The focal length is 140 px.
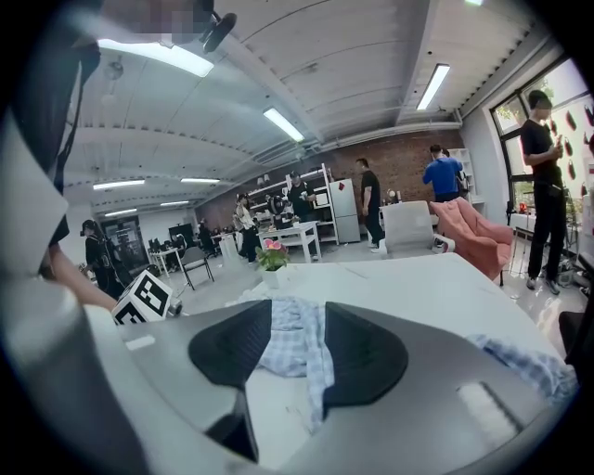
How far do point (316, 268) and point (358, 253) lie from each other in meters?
2.287

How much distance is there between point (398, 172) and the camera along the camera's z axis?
2.924 meters

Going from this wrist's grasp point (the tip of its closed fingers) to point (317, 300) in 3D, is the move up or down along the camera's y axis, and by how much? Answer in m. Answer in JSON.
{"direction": "down", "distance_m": 0.120}

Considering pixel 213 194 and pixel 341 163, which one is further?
pixel 213 194

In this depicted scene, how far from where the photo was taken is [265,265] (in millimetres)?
420

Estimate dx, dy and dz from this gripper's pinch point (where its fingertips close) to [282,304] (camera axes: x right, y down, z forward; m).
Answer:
(-0.041, 0.137, 0.238)

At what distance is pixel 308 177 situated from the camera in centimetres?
342.6

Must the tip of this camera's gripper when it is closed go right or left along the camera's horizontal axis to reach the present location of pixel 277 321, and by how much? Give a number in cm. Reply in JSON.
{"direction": "left", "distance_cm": 4.7}

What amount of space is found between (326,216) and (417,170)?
2657mm

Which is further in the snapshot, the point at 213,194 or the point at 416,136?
the point at 213,194

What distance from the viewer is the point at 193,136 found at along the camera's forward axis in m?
2.016

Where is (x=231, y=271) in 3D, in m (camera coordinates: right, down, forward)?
(-1.596, 0.882, 2.971)

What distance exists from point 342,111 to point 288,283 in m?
3.326

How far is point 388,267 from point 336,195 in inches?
116.91

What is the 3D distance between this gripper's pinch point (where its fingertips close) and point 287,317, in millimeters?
236

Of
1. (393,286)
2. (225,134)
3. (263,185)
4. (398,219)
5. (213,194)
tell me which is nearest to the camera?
(393,286)

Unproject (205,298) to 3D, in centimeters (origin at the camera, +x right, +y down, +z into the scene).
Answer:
(-152.0, 104.1, 185.9)

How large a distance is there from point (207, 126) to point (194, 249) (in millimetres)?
2299

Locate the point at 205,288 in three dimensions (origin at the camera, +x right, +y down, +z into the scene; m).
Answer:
(-1.796, 1.038, 2.238)

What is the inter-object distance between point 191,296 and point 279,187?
11.130 ft

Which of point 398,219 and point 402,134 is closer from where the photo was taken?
point 398,219

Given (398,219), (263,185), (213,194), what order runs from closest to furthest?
(398,219) → (263,185) → (213,194)

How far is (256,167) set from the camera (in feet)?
14.102

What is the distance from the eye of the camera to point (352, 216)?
3.118 m

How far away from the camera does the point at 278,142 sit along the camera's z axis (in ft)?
10.502

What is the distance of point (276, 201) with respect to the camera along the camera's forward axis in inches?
72.08

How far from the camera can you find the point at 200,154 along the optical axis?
8.799 feet
